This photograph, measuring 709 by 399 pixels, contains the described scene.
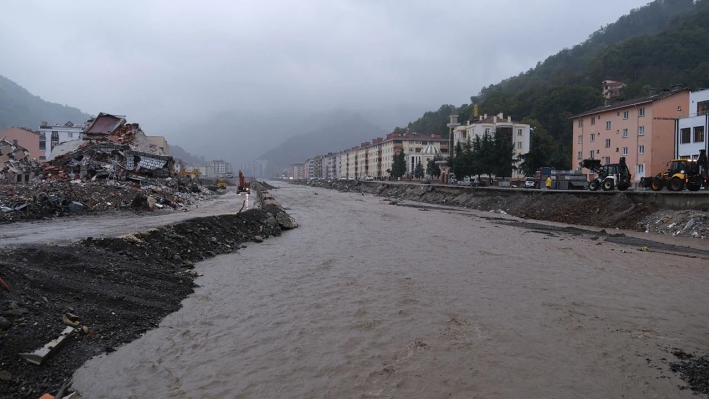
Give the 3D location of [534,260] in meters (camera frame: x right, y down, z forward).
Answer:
(6.28, 2.12, 15.15)

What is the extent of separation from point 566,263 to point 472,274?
160 inches

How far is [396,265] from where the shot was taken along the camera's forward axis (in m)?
13.9

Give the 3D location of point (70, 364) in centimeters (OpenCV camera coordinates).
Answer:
(-389, 226, 592)

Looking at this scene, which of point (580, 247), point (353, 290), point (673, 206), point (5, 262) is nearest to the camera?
point (5, 262)

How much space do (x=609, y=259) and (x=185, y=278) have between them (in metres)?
14.1

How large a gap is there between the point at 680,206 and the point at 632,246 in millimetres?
8077

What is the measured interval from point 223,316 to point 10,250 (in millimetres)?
4800

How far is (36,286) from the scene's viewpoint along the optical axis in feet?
24.3

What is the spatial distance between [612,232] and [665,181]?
22.2 ft

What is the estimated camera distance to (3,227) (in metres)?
15.2

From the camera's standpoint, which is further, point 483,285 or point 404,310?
point 483,285

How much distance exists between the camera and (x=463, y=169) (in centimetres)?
6588

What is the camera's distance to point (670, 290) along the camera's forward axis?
36.6 ft

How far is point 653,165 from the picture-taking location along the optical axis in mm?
45875

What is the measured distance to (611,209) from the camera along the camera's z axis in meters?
26.6

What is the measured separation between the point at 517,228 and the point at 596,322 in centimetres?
1724

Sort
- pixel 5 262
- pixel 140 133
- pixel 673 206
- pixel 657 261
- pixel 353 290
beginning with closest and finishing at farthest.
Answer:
pixel 5 262, pixel 353 290, pixel 657 261, pixel 673 206, pixel 140 133

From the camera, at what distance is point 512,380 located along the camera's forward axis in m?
6.08

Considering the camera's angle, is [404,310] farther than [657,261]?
No

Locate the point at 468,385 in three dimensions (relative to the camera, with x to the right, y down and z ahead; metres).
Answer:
(1.56, 2.54, 5.92)

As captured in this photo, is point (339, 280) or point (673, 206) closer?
point (339, 280)

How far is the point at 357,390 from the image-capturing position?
5754mm
